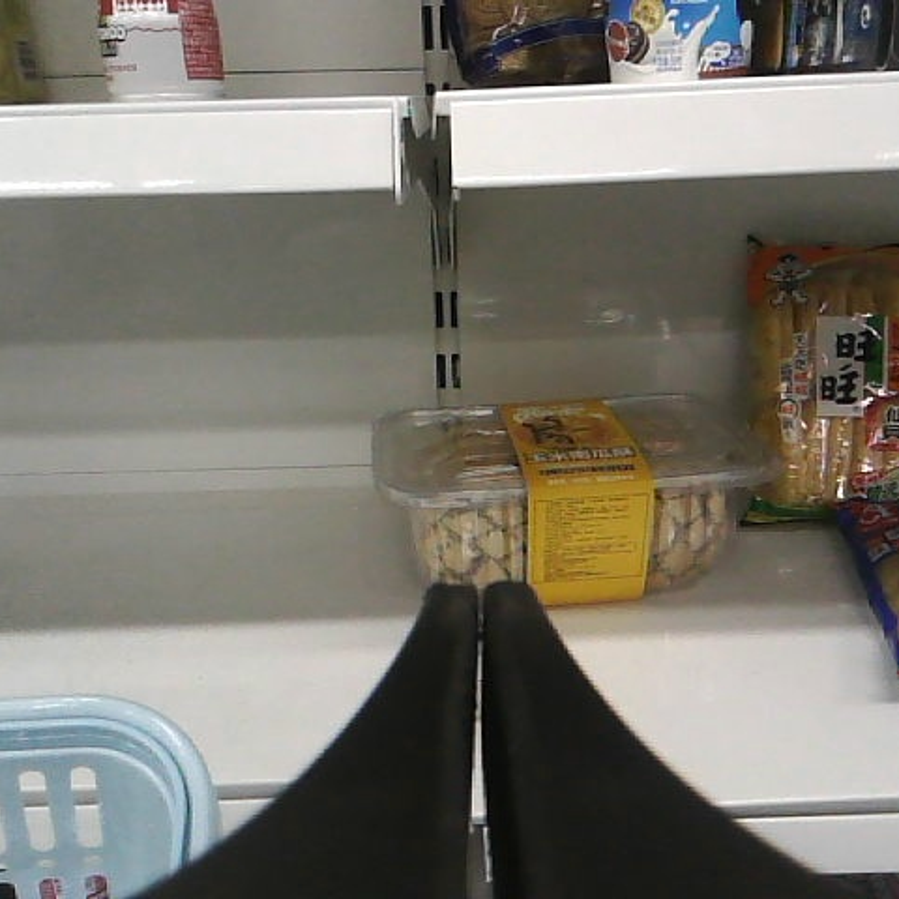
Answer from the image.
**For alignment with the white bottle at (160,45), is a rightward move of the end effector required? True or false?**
False

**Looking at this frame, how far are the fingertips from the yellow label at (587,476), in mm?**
404

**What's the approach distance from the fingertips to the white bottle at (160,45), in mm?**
331

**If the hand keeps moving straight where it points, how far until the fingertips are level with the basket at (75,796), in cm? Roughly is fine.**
15

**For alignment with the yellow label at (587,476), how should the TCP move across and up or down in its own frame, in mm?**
67 to the right and 143 down

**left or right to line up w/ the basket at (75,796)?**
left

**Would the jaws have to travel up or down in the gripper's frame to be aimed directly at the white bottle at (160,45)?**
up

